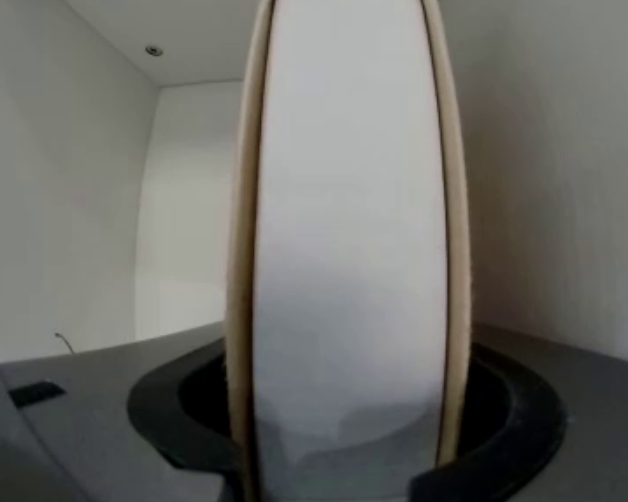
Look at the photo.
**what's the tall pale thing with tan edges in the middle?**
a flat white panel with tan edge strips

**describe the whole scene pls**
A tall white panel with tan strips down both sides fills the middle of the view, with a black curved piece around its base. Behind it are plain pale walls and a ceiling with a small round fixture at the upper left. A grey surface runs across the lower part, with a small dark patch on the left.

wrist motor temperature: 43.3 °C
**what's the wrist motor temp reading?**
43.3 °C

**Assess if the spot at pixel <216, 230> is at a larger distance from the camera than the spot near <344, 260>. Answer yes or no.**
yes

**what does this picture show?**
A close-up of a tall white, tan-edged panel standing in front of a black curved piece on a grey surface, with pale walls behind.

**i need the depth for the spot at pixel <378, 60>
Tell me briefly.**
5.6 cm.

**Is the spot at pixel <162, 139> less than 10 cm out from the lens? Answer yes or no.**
no

